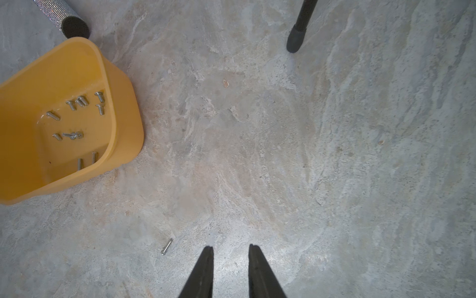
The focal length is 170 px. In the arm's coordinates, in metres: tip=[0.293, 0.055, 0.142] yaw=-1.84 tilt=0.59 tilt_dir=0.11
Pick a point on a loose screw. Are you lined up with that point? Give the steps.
Loose screw: at (167, 246)
Where the gripper would land: (256, 206)
Gap right in the picture ≈ -0.131 m
Gap up in the picture ≈ -0.061 m
Picture right, in the arm's axes = (cos(yaw), sin(yaw)) = (cos(-1.84), sin(-1.84)) = (-0.266, -0.964)
Picture up, in the arm's axes = (-sin(yaw), cos(yaw)) = (0.964, -0.266)
Move = gap right × picture right + gap up × picture up = -0.131 × (-0.266, -0.964) + (-0.061) × (0.964, -0.266) = (-0.024, 0.143) m
New position = tip + move = (0.293, 0.055) + (-0.024, 0.143) = (0.269, 0.198) m
Distance to move = √((-0.024)² + 0.143²) = 0.145 m
Lined up (within 0.02 m)? 0.145 ≥ 0.02, so no
